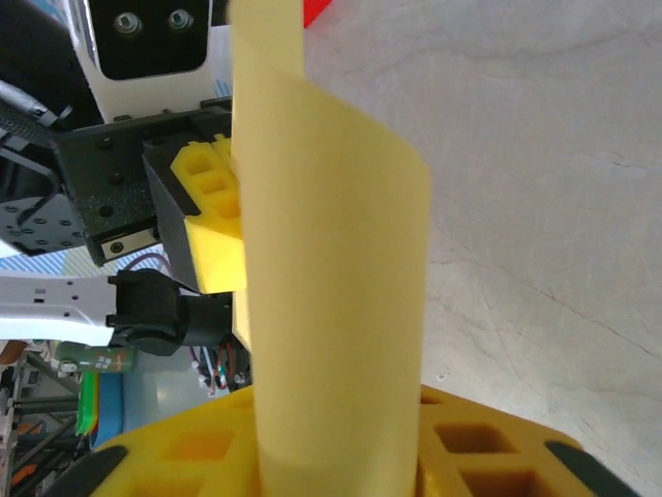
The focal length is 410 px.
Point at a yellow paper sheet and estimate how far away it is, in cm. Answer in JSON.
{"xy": [334, 186], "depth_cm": 5.0}
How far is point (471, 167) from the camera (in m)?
0.29
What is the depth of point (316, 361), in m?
0.05
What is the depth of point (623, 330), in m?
0.20
